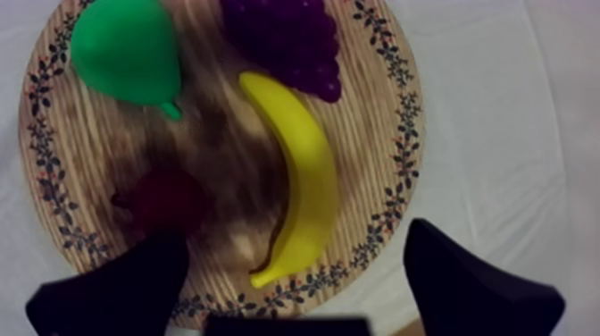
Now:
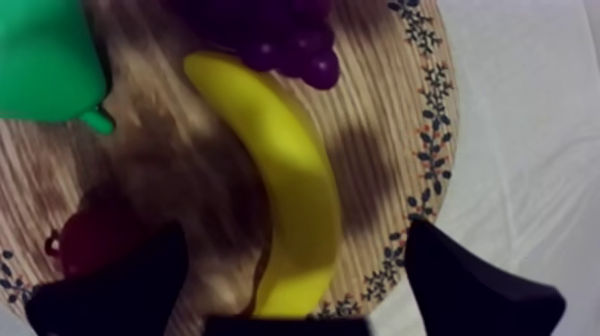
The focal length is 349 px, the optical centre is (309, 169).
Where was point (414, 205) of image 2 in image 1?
[390, 194]
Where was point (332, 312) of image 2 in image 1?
[327, 274]
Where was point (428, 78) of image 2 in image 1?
[402, 102]
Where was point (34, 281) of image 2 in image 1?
[92, 229]
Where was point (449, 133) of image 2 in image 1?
[417, 143]
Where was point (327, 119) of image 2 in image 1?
[330, 126]
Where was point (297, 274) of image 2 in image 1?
[306, 229]
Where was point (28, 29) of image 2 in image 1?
[146, 35]
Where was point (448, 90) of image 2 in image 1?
[417, 112]
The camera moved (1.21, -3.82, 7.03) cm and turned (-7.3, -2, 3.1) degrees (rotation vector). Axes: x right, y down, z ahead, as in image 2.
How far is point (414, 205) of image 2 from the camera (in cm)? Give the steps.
Match in image 1: (390, 194)
Lens distortion: small
Without the rotation = (390, 194) rotated by (7.3, 2, -3.1) degrees = (403, 145)
Shift in y = 145 - 205 = -60 px
Pixels from centre = 145 - 169 = -24 px
Depth = (focal length · move down - pixels from centre · move ahead) / shift = (349 · (-3.82) - (-24) · 7.03) / (-60) = (-1333.18 - (-168.72)) / (-60) = -1164.46 / (-60) = 19.4 cm
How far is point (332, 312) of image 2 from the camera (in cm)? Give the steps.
Match in image 1: (327, 274)
Lens distortion: too large to triangulate
Depth ≈ 19.3 cm
